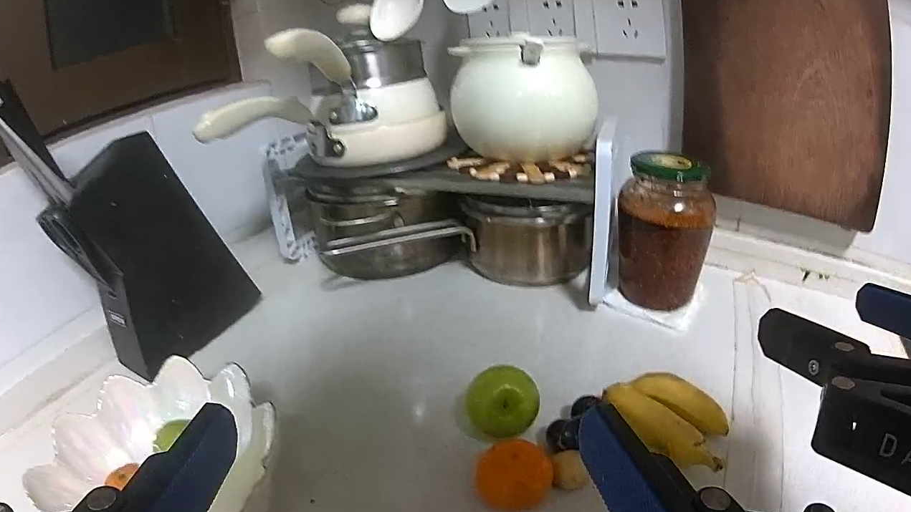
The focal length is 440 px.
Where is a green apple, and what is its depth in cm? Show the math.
Position in the image: (502, 400)
Edge pixels: (465, 401), (539, 401)
Apparent size = 539 − 465 = 74 px
Real size ≈ 4.9 cm
Distance from the camera = focal length × real size ÷ apparent size = 440 × 4.9 ÷ 74 = 29.1 cm
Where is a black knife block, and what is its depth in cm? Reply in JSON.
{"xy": [171, 284], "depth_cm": 38.4}
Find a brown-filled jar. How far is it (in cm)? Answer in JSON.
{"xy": [665, 210], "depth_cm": 33.8}
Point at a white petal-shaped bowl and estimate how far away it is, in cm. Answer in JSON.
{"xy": [92, 446], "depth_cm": 25.5}
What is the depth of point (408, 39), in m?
0.43
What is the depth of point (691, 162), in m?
0.34
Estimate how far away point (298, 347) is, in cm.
41.8
